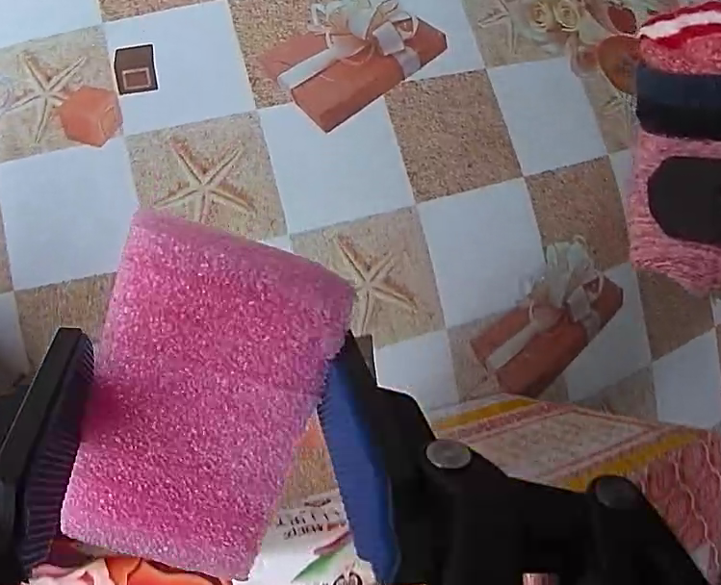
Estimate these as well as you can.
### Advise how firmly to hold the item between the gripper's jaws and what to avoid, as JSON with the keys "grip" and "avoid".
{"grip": "light but steady", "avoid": "squeezing hard enough to crush or tear it"}

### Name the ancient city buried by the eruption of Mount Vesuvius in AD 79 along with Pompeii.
Herculaneum

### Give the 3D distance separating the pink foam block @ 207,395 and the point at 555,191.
260mm

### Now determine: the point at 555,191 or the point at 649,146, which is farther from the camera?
The point at 555,191

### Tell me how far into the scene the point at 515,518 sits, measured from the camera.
76mm

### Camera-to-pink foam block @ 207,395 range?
104mm

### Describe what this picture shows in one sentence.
A gripper with black and blue jaws holds a pink foam block above a checked surface patterned with starfish and gift boxes, with a patterned box and a striped fabric item nearby.

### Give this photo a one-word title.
Grasp

